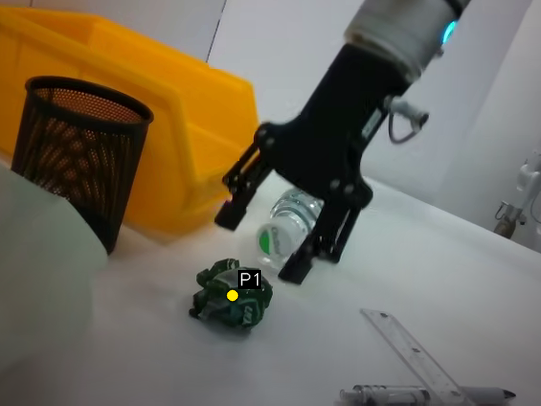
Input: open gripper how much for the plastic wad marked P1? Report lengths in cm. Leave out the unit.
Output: 5.1
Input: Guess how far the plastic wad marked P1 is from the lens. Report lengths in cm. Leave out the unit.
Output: 37.1
